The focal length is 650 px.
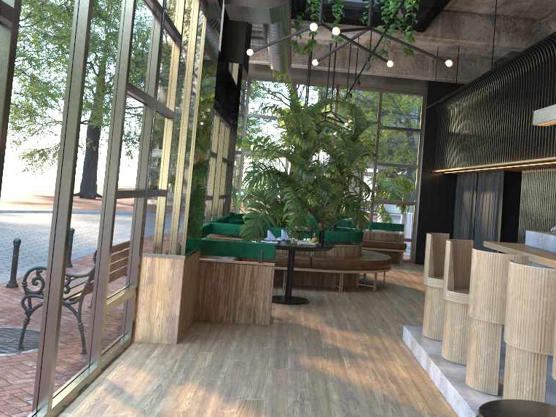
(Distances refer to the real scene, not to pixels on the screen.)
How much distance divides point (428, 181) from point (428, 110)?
157 cm

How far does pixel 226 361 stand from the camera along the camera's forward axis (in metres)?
5.49

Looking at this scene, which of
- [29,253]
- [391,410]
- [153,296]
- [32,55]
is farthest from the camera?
[153,296]

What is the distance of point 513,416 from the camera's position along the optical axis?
231 centimetres

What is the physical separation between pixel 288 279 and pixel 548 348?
16.7 feet

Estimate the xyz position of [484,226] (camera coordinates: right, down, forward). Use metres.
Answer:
(3.72, 0.34, 11.38)

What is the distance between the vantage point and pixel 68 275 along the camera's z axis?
14.1ft

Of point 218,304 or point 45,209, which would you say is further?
point 218,304

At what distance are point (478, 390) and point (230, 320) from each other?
3.14 m

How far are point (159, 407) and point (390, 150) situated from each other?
34.6ft

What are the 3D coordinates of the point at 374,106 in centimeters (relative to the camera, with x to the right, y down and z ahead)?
(211, -226, 1407)

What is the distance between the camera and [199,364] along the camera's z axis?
5.39 m

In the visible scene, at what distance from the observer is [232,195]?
401 inches

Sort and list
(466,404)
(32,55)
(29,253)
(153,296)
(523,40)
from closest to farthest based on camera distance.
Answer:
1. (32,55)
2. (29,253)
3. (466,404)
4. (153,296)
5. (523,40)

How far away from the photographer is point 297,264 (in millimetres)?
9353

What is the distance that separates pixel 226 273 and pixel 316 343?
1.29 meters

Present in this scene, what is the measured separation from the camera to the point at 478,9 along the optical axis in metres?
9.58

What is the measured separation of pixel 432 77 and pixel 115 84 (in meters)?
9.57

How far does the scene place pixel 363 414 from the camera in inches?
172

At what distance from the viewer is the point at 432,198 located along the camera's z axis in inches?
547

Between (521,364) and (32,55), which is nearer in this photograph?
(32,55)

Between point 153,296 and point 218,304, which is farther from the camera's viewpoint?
point 218,304

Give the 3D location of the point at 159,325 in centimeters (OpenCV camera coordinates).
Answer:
(-102, 102, 599)
